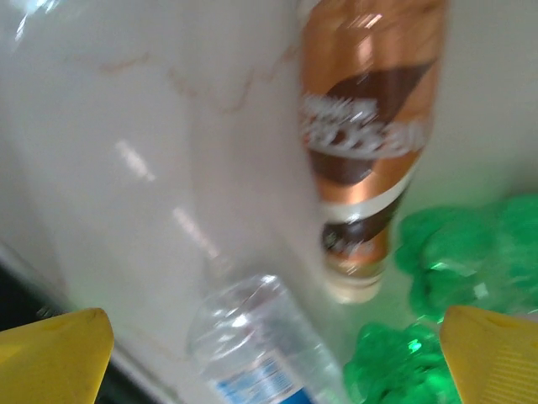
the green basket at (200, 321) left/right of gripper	no green basket in view
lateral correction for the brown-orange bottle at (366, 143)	right
